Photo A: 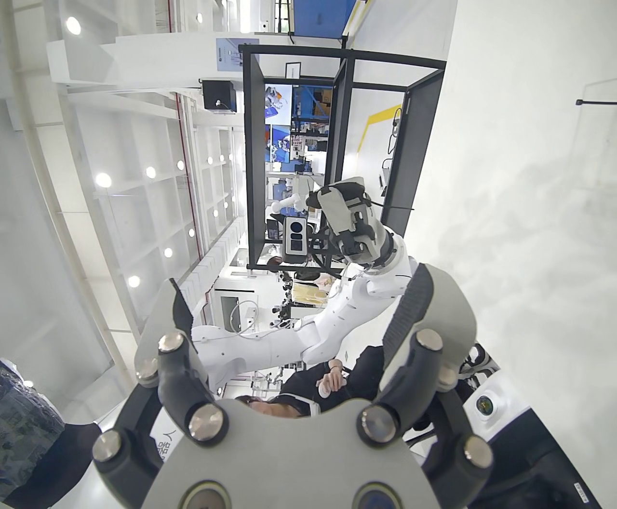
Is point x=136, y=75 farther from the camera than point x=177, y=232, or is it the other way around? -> point x=177, y=232
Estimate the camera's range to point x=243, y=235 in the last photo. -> 5.82 metres
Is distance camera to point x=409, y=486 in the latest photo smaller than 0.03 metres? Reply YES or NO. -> NO
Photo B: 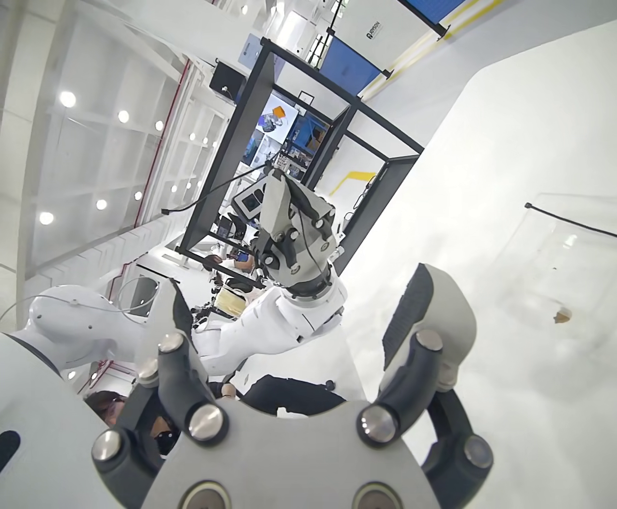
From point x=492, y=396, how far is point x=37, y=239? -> 4.14 metres
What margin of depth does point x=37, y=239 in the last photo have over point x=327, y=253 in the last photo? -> 2.41 metres
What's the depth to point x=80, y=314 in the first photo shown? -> 2.67 metres
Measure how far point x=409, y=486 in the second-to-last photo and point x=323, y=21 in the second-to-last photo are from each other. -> 4.39 metres
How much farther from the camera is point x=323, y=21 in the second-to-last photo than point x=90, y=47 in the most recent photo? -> 0.70 metres
